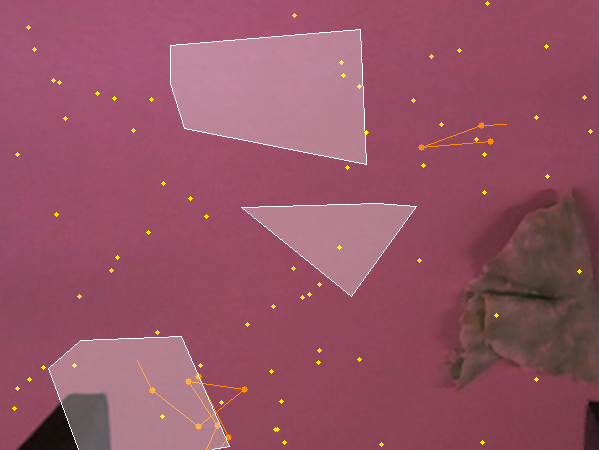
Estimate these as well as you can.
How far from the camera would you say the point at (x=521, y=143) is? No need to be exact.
~17 inches
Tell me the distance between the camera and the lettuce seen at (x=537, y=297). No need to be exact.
~18 inches
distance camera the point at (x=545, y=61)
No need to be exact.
~17 inches
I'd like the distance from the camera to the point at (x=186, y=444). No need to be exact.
~20 inches
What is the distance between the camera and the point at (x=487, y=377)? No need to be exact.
~19 inches
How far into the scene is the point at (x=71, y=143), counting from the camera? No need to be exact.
~19 inches
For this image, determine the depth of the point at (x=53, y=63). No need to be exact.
~19 inches
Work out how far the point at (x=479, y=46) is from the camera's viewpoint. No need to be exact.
~17 inches
